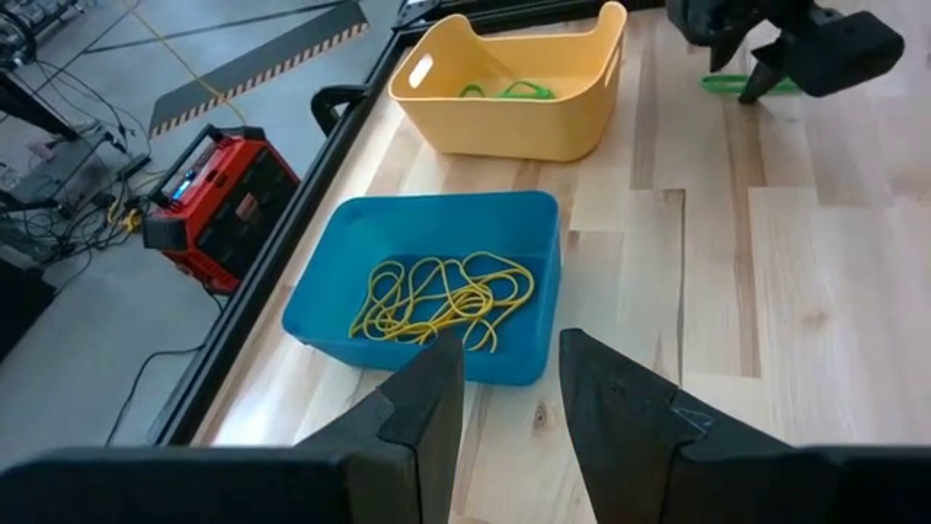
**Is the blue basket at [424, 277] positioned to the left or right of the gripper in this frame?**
Compared with the jaws, the blue basket at [424, 277] is off to the left.

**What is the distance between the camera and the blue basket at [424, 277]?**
The camera sees the blue basket at [424, 277] at a depth of 40.0 centimeters.

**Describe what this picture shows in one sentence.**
A gripper's black fingers are over a light wooden tabletop that holds a blue bin with a yellow cord in it and a yellow bin with something green inside, while another black gripper touches a green item at the top right and a red and black device sits off to the left.

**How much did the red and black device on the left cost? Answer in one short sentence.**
I can't tell its price from the photo.

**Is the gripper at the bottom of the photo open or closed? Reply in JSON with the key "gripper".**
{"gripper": "open"}

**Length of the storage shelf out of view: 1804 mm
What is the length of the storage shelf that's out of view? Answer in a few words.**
1804 mm

